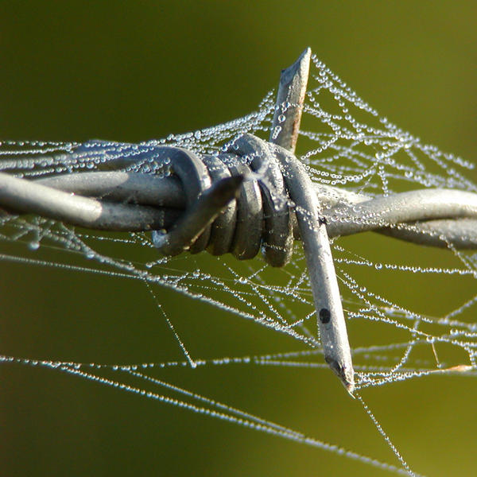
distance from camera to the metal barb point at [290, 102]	8 centimeters.
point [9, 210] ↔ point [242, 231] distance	2 centimeters.
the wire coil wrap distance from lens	8 centimeters.
